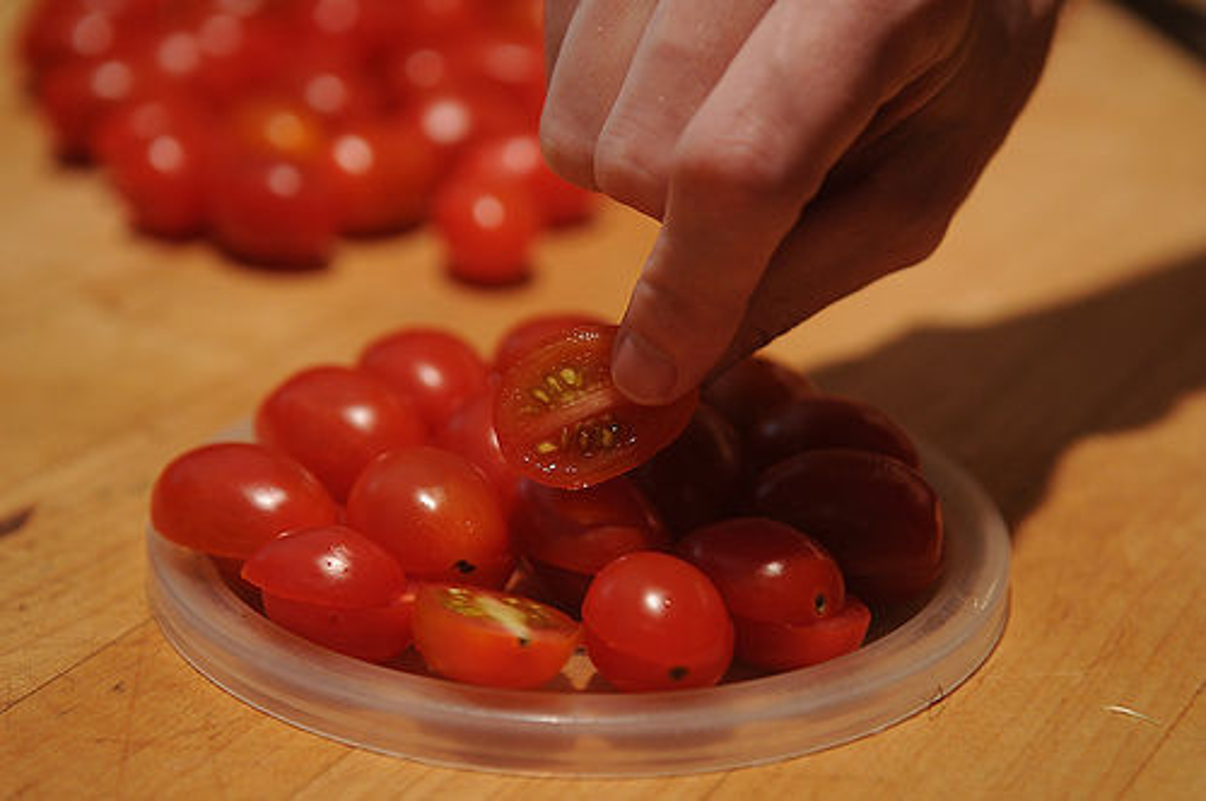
what's the real distance the clear plastic lid near (589, 708) to the pile of cherry tomatoes near (558, 510)
A rough figure will do.
0.03m
Tell me how far into the scene the clear plastic lid sits, measured from the camera. A rough figure will do.
0.29m
I'd like the distance from the camera to the pile of cherry tomatoes near (558, 510). A rough figure will do.
0.31m
How long would a straight line from the dark red tomato near (577, 413) to the point at (1060, 430) be? A rough figure will do.
0.11m
